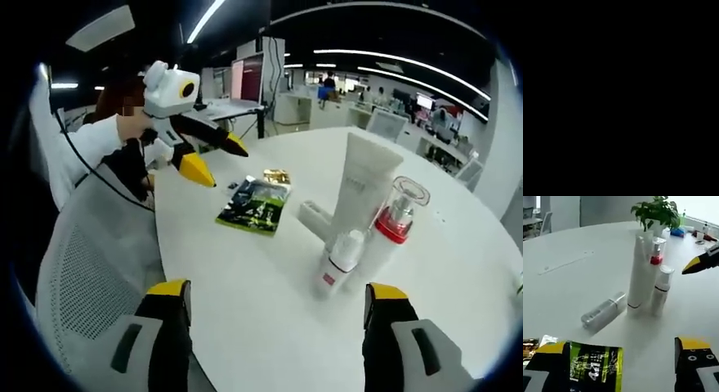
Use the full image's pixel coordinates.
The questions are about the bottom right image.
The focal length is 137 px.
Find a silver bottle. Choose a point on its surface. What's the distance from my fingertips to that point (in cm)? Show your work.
Where the fingertips would meet: pixel (618, 330), depth: about 12.4 cm
Silver bottle: pixel (603, 311), depth: about 28.0 cm
Forward = object depth - fingertip depth = 28.0 - 12.4 = 15.6 cm
Right of the fingertips: about -3.3 cm
Down from the fingertips: about 2.1 cm
Total distance = sqrt(forward^2 + right^2 + down^2) = sqrt(15.6^2 + (-3.3)^2 + 2.1^2) = 16.1 cm
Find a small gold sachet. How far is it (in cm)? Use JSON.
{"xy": [525, 350], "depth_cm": 19.2}
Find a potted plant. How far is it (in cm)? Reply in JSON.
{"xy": [657, 213], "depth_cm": 87.1}
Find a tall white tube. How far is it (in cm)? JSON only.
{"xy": [642, 274], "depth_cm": 24.6}
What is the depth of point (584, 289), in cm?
38.0
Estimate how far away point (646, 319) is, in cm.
30.0
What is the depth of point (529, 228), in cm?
261.2
